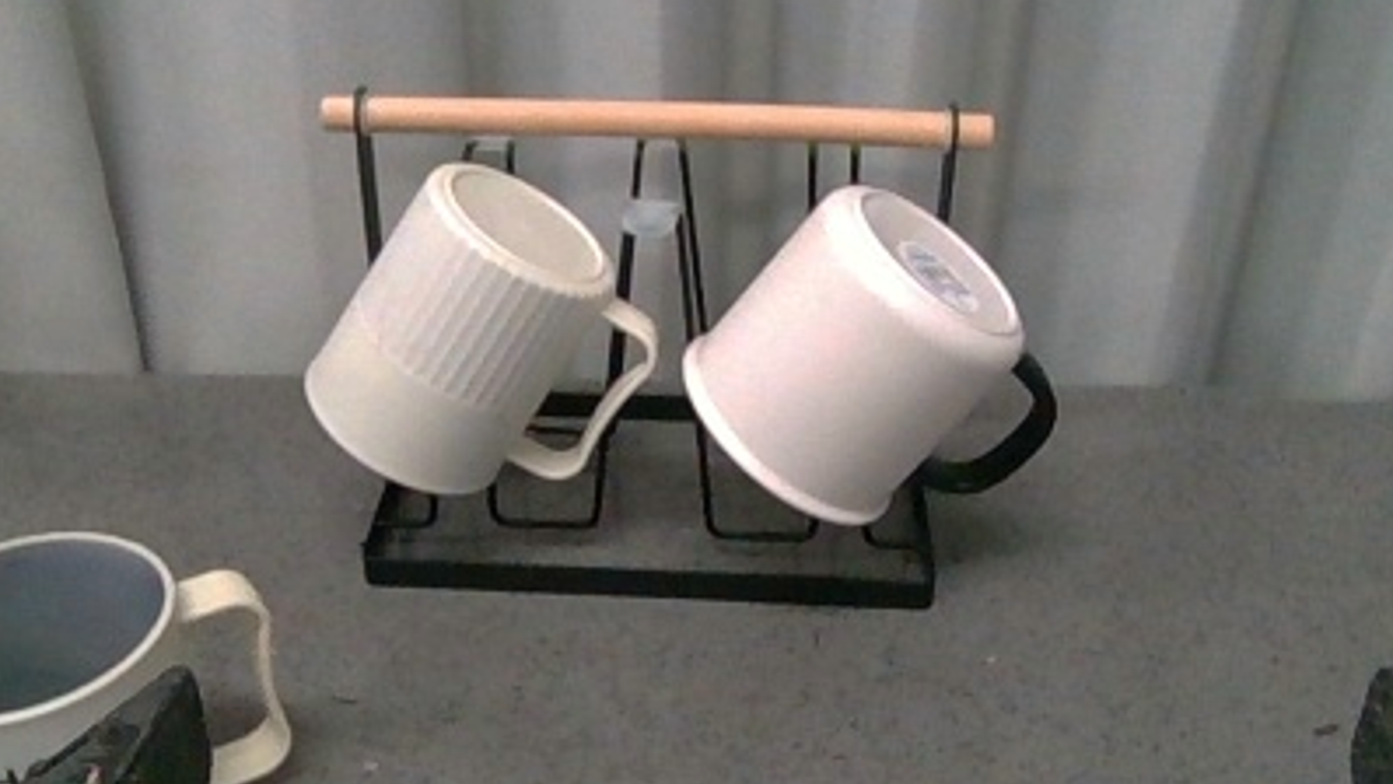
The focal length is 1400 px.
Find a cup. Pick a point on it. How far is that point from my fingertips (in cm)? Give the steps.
Where the fingertips would meet: at (749, 704), depth ≈ 10.0 cm
Cup: at (484, 288), depth ≈ 46.8 cm
Forward = object depth - fingertip depth = 46.8 - 10.0 = 36.8 cm
Right of the fingertips ≈ -6.0 cm
Down from the fingertips ≈ -5.7 cm
Total distance = √(forward² + right² + down²) = √(36.8² + (-6.0)² + (-5.7)²) = 37.7 cm
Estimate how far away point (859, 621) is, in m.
0.54
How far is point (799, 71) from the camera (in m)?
0.66
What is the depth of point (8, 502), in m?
0.61
